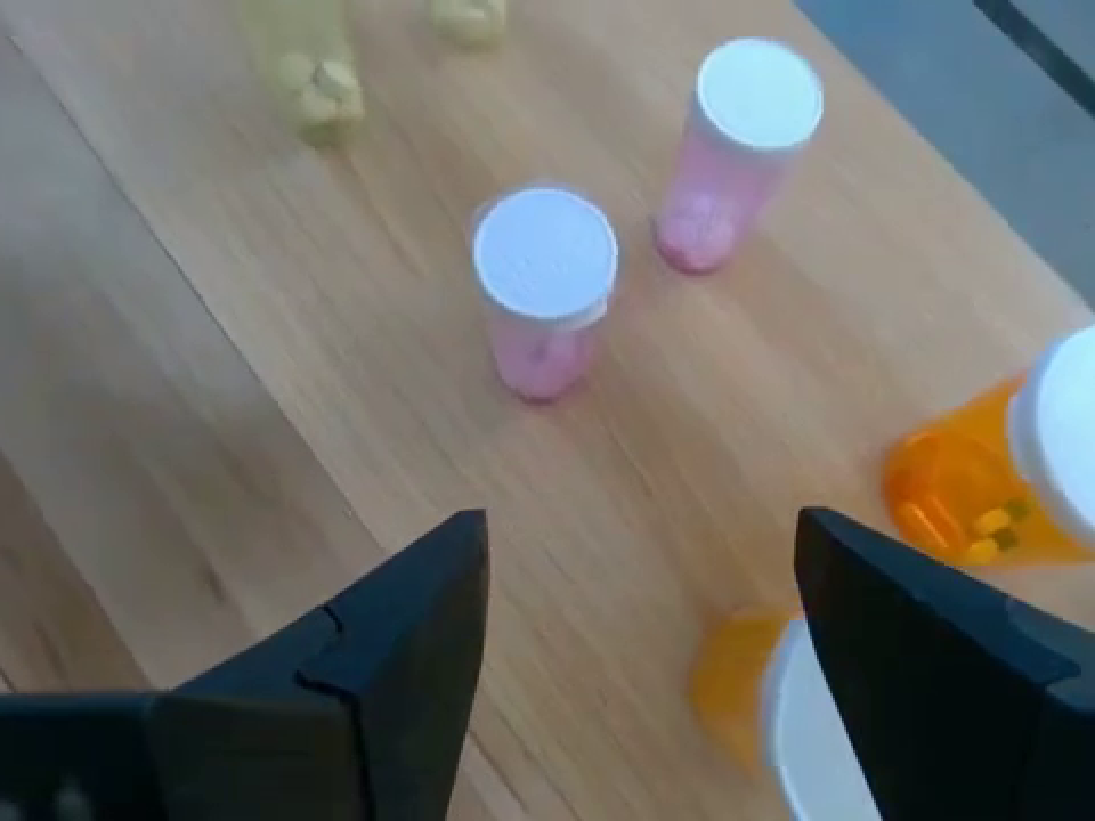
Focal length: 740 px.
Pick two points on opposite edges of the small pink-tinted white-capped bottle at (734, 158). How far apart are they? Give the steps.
Physical span ≈ 2.3 cm
Edge pixels: (682, 143), (785, 173)
Apparent span = √((785 − 682)² + (173 − 143)²) = 107 px
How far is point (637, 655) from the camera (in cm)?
17.5
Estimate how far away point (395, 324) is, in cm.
19.1
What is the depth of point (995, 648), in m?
0.064
